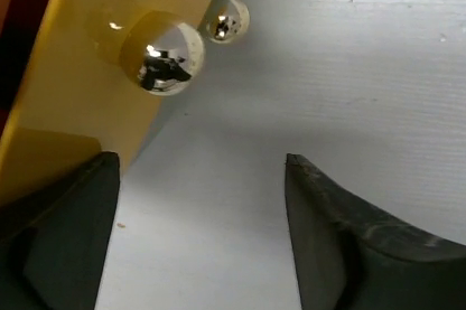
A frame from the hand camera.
Q1. Estimate how much forward motion is left before the fingertips come level with the shiny knob at column 166, row 56. Round it.
A1. 1 cm.

